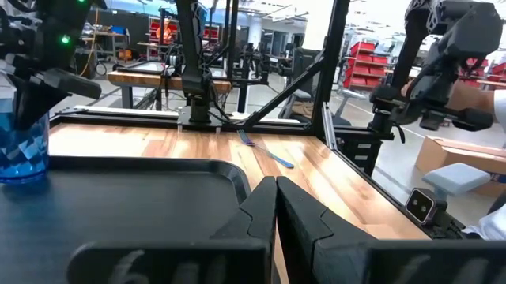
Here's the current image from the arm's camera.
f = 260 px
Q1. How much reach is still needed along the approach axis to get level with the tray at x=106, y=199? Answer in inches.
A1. 9.5 in

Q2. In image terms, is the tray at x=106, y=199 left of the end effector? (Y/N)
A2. Y

